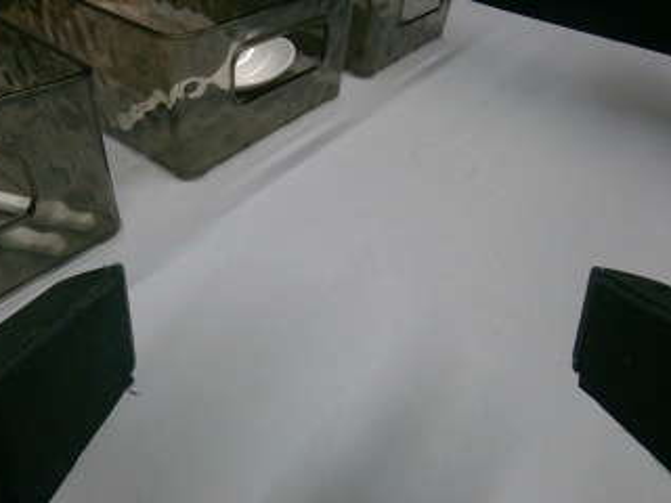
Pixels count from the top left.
How long would a straight line from the spot at (518, 74) to the white counter near (414, 315) be? Give it in m.

About 0.291 metres.

Give me the range from the camera to the white counter near (414, 315). Give it in m.

About 0.201 metres.

What distance separates the spot at (279, 40) from the camera? Give it in m.

About 0.315 metres.

Of the spot at (527, 204) and the spot at (567, 61), which sits deeper in the scene?

The spot at (567, 61).

